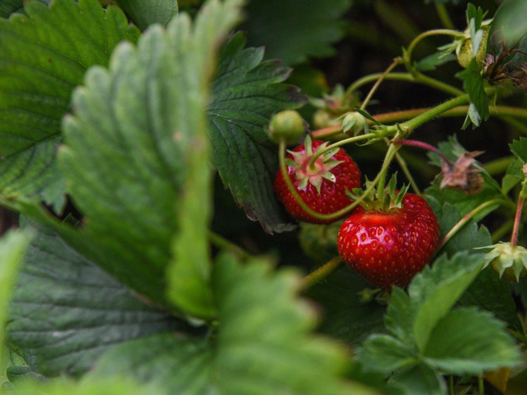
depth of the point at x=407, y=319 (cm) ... 21.8
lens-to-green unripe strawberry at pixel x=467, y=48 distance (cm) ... 26.2
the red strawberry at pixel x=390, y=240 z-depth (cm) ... 24.4
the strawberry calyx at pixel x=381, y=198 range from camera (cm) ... 25.2
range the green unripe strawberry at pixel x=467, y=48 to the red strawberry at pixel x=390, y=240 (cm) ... 6.7
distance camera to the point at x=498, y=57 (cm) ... 25.6
